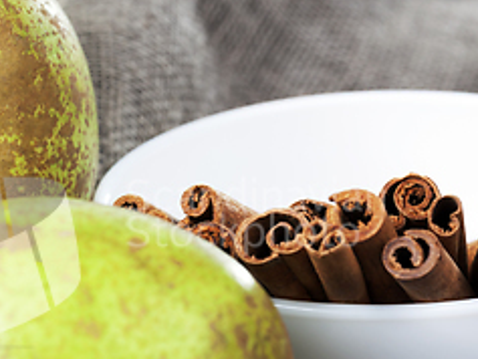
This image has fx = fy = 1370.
Query: Compute the depth of the cinnamon stick located at (370, 241) in camera coordinates. Measure in m. No need to be exact. Leave out the unit.
Result: 0.23
